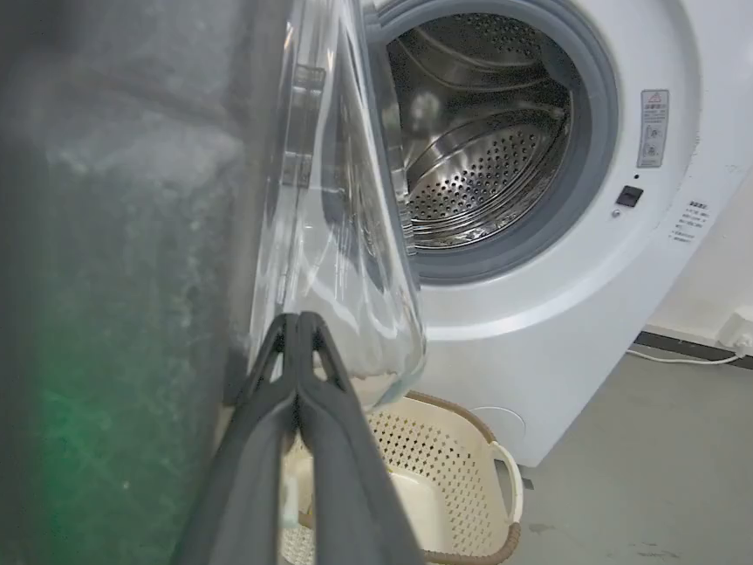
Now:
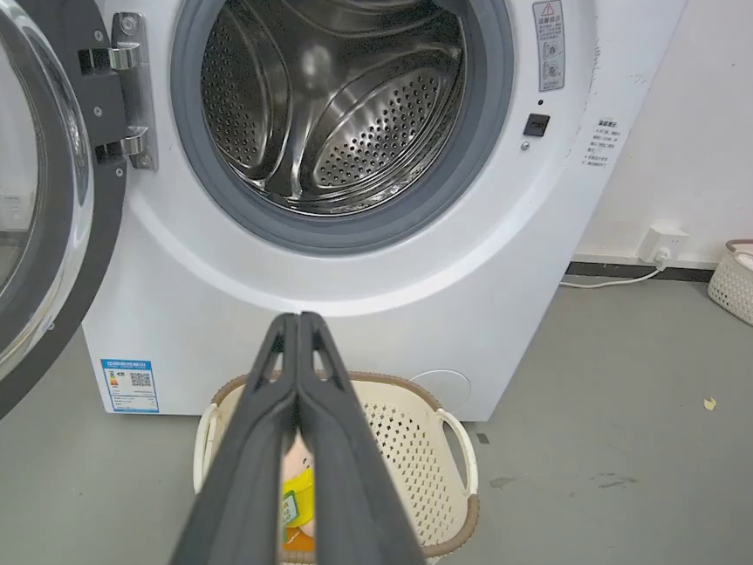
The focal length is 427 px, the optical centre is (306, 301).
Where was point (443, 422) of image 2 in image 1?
[496, 457]
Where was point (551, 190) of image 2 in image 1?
[635, 257]
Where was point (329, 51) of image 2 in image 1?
[438, 99]
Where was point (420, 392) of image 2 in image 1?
[477, 423]
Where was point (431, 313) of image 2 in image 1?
[499, 352]
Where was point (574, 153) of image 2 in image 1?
[662, 227]
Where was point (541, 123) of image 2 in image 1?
[634, 195]
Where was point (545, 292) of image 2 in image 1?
[611, 355]
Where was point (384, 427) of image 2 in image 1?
[434, 450]
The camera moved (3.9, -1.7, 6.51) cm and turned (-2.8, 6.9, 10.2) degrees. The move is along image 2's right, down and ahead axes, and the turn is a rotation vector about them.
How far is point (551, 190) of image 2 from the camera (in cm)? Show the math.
In image 1: (635, 257)
Lens distortion: too large to triangulate
Depth by eye ≈ 45.6 cm
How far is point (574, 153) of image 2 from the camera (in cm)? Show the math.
In image 1: (662, 227)
Lens distortion: too large to triangulate
Depth by eye ≈ 43.4 cm
